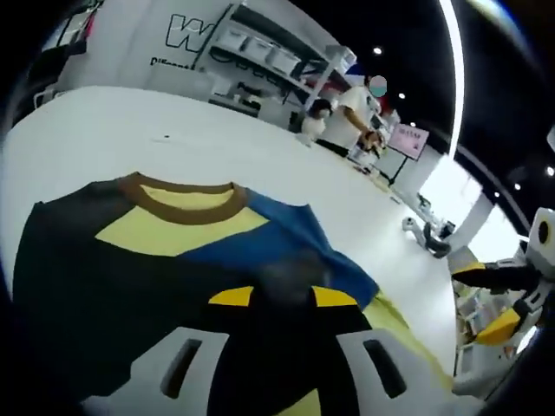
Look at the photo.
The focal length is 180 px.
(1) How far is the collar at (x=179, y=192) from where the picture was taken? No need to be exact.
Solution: approx. 165mm
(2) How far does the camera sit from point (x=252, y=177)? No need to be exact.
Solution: approx. 285mm
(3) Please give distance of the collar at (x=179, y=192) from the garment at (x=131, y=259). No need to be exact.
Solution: approx. 92mm
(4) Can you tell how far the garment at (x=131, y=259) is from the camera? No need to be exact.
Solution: approx. 87mm
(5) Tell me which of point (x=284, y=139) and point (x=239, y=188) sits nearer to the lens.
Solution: point (x=239, y=188)
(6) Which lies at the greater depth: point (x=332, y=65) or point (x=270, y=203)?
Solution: point (x=332, y=65)
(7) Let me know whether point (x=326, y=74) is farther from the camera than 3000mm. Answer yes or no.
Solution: no
